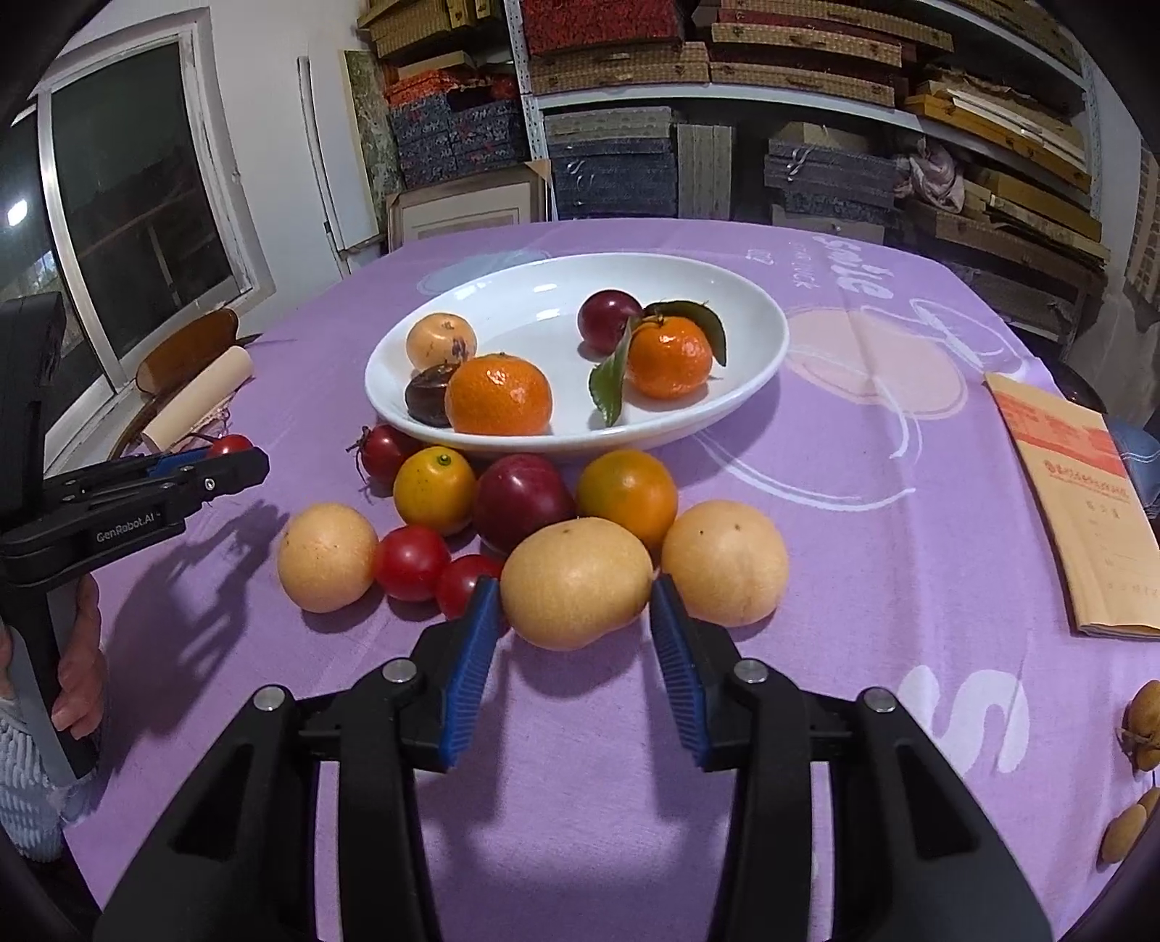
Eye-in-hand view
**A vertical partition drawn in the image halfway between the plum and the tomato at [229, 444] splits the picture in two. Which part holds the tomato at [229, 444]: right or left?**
left

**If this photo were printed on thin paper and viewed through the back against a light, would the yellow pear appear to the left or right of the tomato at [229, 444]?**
left

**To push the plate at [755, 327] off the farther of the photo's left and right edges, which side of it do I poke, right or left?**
right

